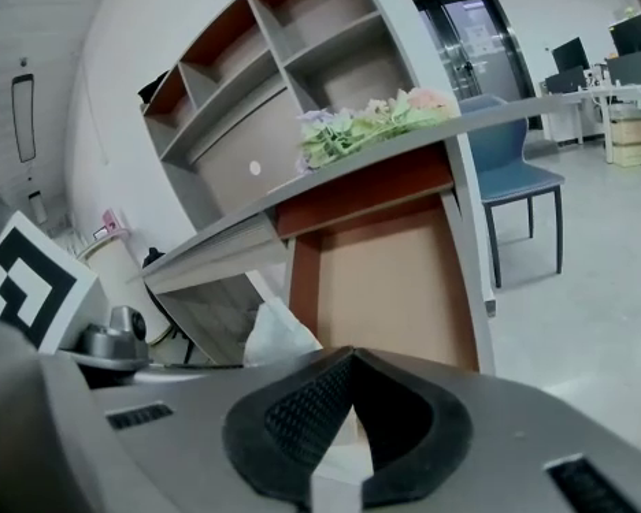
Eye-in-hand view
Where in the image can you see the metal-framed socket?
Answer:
not in view
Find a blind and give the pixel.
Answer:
no blind visible
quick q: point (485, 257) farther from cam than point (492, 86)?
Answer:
no
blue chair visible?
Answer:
yes
